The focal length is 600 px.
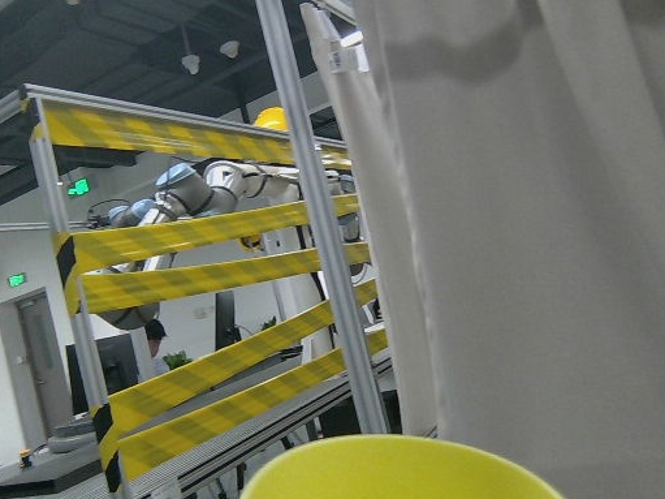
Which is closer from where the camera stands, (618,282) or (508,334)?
(618,282)

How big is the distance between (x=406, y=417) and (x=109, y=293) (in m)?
0.752

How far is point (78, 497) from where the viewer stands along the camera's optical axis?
4.781ft

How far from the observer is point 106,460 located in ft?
4.239

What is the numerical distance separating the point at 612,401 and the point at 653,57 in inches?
17.51

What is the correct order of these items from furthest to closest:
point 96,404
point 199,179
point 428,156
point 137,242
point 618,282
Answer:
point 199,179, point 137,242, point 96,404, point 428,156, point 618,282

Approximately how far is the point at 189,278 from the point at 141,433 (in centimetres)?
43.7

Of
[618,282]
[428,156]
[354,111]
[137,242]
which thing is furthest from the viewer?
[137,242]

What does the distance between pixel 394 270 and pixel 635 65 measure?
548mm

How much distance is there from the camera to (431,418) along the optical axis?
1.120 meters

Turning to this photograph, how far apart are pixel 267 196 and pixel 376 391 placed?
4.610 ft

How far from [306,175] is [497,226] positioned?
0.329 m

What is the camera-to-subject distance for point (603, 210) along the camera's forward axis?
763mm

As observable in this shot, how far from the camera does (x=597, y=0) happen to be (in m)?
0.734

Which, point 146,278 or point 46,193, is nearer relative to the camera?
point 46,193

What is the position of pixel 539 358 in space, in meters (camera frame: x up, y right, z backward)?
(-0.150, 0.283, -0.817)

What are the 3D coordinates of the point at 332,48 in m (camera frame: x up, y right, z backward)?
(0.387, 0.000, -1.176)

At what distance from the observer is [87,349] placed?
1.306 m

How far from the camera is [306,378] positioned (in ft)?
6.613

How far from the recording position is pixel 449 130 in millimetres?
876

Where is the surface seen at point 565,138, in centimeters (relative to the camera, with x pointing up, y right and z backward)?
(14.6, 30.8, -79.5)

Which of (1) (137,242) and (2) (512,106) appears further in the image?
(1) (137,242)

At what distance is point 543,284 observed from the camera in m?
0.815
